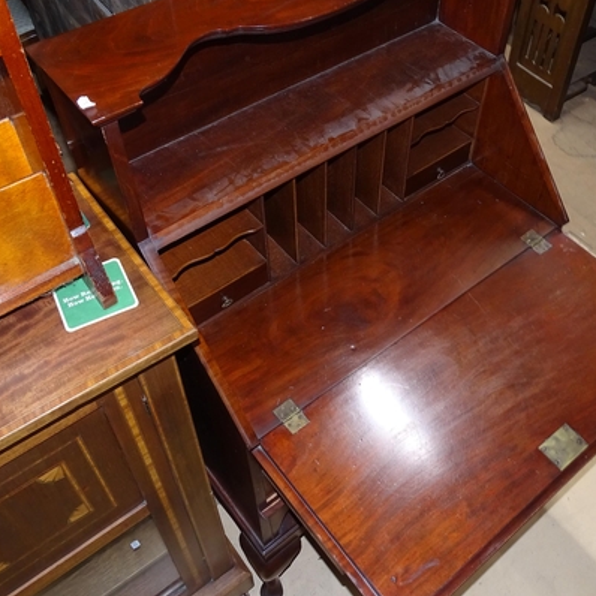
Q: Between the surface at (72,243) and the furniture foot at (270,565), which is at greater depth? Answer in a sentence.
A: The furniture foot at (270,565) is further away.
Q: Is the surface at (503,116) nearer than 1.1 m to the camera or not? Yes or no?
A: No.
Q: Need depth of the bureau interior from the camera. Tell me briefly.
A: Roughly 1.74 m.
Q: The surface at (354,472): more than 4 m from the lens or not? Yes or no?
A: No.
